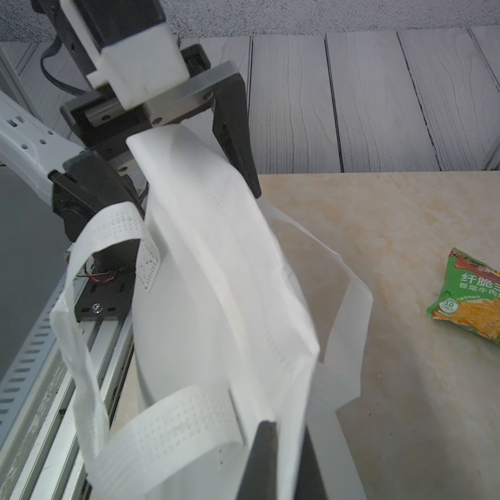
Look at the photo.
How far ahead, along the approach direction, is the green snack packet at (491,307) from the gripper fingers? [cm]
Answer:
22.1
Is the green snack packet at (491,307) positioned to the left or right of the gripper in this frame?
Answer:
right
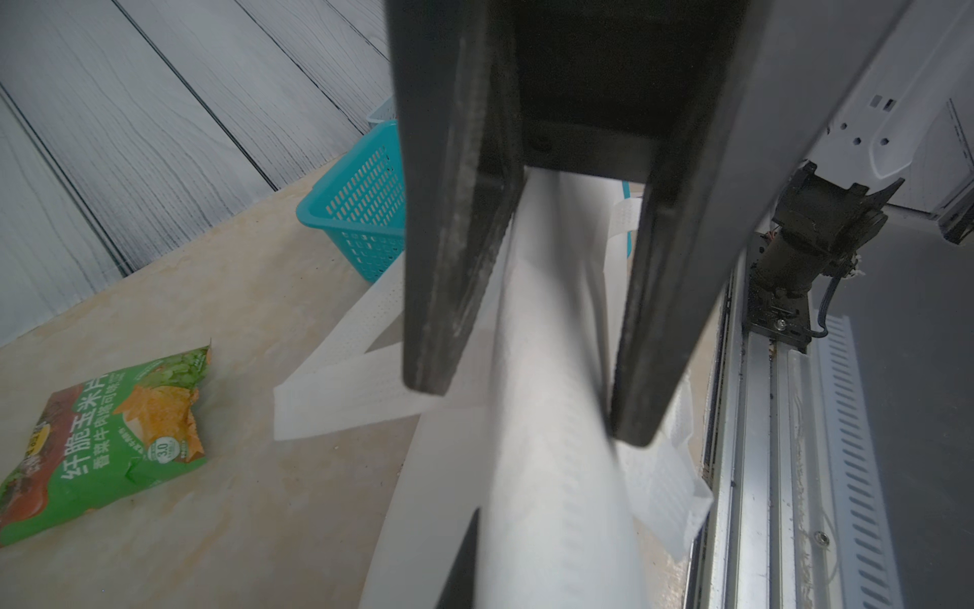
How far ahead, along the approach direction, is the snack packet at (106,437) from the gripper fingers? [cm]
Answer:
13.8
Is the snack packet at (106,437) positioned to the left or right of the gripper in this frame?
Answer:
left
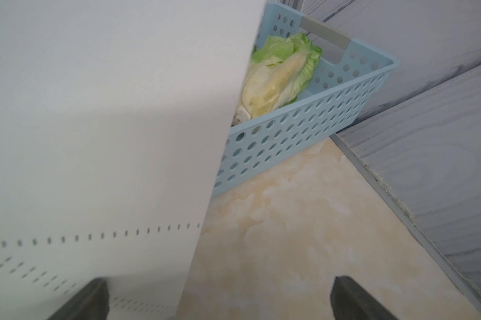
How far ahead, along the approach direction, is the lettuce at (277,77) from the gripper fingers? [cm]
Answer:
16.5
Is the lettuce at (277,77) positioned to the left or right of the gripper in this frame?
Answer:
right
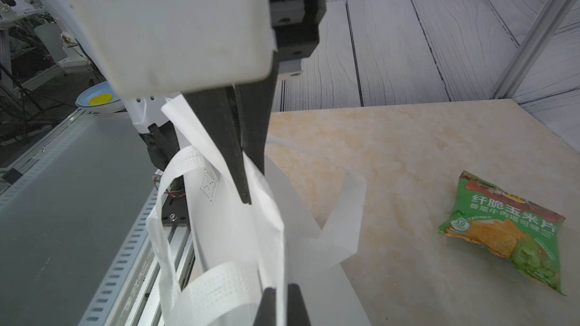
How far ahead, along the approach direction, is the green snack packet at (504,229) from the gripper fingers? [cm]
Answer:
16.2
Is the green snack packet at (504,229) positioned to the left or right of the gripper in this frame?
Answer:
right
